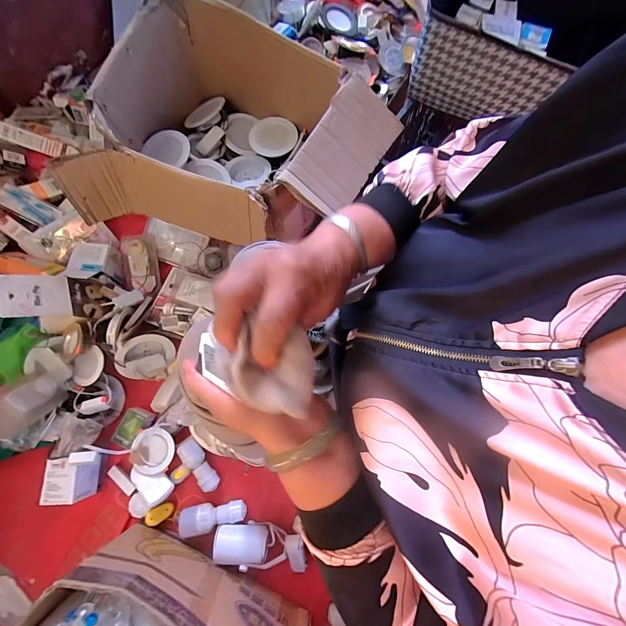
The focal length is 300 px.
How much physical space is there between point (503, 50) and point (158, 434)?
108.1cm

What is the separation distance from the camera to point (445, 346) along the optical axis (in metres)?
0.208

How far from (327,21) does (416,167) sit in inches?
31.80

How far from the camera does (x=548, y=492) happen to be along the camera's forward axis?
141 mm

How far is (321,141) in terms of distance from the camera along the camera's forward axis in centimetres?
60.0

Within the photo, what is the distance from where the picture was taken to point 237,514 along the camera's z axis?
692 mm

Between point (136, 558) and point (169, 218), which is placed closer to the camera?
point (136, 558)

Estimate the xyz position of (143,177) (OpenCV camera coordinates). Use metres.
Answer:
(-0.351, -0.280, 0.622)

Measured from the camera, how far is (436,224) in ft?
0.848

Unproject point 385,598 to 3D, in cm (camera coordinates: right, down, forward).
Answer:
(5.4, 21.1, 22.2)

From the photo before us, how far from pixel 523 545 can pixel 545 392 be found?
0.240 feet

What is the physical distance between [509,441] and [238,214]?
61.9 centimetres

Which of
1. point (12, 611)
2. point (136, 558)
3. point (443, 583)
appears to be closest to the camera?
point (443, 583)

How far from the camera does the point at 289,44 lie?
65.6 centimetres

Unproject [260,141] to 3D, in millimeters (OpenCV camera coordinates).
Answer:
(-153, -495, 868)

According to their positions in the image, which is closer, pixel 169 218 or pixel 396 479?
pixel 396 479

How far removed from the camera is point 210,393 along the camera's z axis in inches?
9.80

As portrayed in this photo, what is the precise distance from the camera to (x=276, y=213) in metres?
0.678

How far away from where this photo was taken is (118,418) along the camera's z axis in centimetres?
76.7

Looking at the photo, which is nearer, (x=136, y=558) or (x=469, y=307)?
(x=469, y=307)

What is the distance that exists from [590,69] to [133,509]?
3.196ft

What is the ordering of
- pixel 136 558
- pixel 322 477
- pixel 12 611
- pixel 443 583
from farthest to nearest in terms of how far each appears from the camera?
pixel 12 611, pixel 136 558, pixel 322 477, pixel 443 583

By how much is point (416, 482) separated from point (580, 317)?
0.136m
